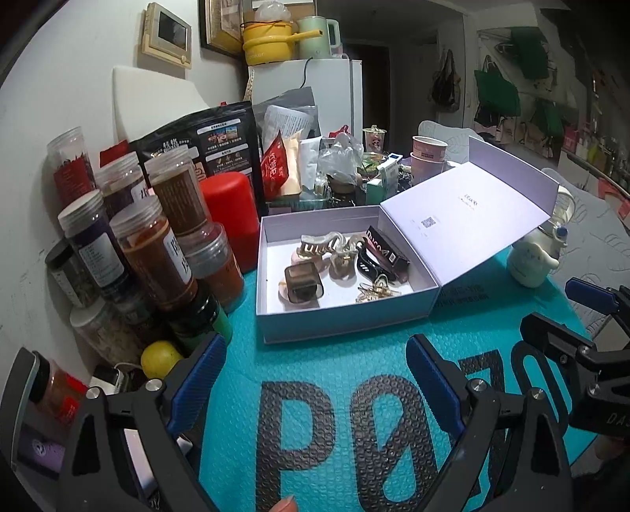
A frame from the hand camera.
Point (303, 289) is four centimetres above the table.
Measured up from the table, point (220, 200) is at fourteen centimetres.
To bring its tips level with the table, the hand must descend fifteen centimetres.
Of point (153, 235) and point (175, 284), point (175, 284) is lower.
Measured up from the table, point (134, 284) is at eleven centimetres.
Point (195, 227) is thirteen centimetres above the table.
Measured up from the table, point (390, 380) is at zero centimetres.
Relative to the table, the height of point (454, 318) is zero centimetres.
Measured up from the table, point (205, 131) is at twenty-three centimetres.
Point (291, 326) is three centimetres above the table.
